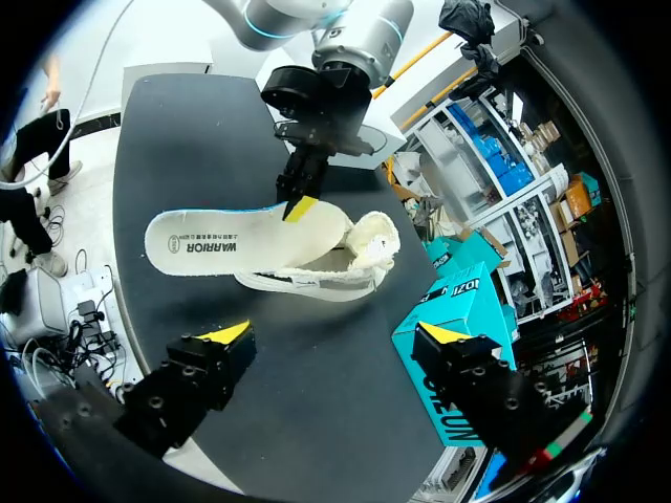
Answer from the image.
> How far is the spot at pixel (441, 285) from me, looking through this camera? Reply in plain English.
About 50.5 cm from the camera.
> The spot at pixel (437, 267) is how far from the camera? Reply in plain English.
Looks like 145.4 cm.
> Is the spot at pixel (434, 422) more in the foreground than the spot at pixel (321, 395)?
No
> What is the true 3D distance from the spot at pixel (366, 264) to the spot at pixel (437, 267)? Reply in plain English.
It's about 134.0 cm.
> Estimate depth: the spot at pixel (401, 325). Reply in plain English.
41.1 cm.
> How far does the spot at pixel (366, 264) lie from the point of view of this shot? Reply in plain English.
I'd estimate 30.3 cm.
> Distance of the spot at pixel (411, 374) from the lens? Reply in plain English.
Roughly 37.5 cm from the viewpoint.
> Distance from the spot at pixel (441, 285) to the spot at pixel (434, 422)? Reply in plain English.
Approximately 34.8 cm.
